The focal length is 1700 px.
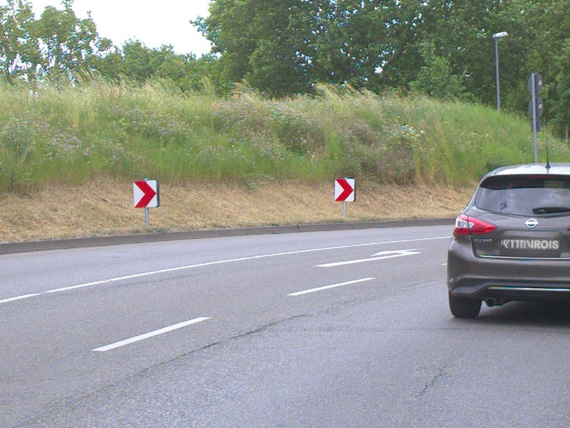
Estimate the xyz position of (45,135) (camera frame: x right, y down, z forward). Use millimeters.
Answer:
(-4764, -1547, 33698)

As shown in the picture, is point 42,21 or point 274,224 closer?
point 274,224

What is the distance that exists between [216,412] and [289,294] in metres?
8.75

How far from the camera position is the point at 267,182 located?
127 ft

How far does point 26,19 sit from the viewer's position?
61.7 m

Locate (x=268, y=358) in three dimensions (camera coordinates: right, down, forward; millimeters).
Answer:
(-123, 1097, 13048)

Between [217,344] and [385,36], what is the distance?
2229 inches

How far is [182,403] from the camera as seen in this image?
10696mm

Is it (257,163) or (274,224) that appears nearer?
(274,224)

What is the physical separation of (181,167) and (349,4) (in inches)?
1435

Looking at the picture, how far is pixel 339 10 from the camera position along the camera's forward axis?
228 ft

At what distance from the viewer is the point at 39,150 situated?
32.9 meters

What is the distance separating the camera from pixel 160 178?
36084mm

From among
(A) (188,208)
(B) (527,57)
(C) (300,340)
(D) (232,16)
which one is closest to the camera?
(C) (300,340)

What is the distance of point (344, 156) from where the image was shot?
42198 mm

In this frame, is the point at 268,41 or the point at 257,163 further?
the point at 268,41

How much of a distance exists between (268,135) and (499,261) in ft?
84.4

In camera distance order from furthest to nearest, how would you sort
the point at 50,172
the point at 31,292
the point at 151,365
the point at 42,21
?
the point at 42,21
the point at 50,172
the point at 31,292
the point at 151,365

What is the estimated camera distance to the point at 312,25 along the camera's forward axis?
70469 mm

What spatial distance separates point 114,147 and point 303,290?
16.9 metres

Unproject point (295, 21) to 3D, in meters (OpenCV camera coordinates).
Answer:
(0.42, -7.86, 69.91)

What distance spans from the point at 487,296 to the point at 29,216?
1673 centimetres

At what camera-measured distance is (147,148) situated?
36842 millimetres
